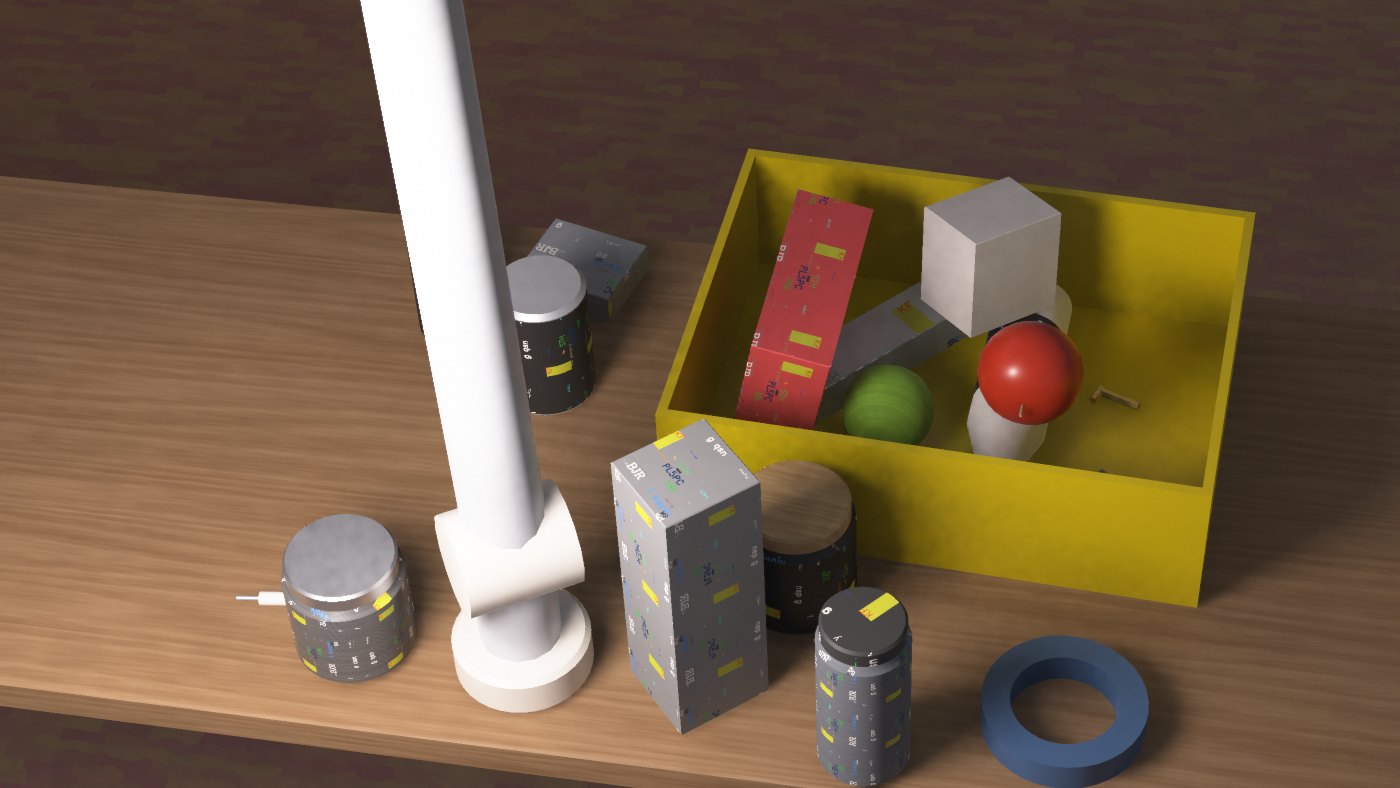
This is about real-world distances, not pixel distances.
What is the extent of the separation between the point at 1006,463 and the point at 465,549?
1.273ft

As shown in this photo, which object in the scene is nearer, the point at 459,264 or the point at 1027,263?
the point at 459,264

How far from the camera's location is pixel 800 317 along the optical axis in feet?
6.636

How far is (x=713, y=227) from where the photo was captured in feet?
11.603

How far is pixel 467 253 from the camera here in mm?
1696

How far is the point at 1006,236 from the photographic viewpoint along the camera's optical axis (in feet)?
6.724

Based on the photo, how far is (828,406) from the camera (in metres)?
2.122

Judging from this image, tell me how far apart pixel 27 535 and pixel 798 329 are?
60.9cm

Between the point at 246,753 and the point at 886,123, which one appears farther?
the point at 886,123

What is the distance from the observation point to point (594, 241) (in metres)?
2.247

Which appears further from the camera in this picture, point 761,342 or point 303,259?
point 303,259

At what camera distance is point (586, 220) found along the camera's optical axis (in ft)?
11.668

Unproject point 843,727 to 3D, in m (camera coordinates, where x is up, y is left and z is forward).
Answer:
(-0.224, -0.096, 1.840)

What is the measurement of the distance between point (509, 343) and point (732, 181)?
186.2cm

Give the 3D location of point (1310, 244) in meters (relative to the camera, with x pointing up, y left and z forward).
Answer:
(0.189, -0.773, 3.466)

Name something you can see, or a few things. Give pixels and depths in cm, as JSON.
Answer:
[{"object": "plug", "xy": [265, 598], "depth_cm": 201.9}, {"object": "can", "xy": [553, 332], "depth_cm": 208.2}]

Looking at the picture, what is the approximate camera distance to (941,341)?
216.8 cm

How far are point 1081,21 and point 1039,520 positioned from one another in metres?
1.959
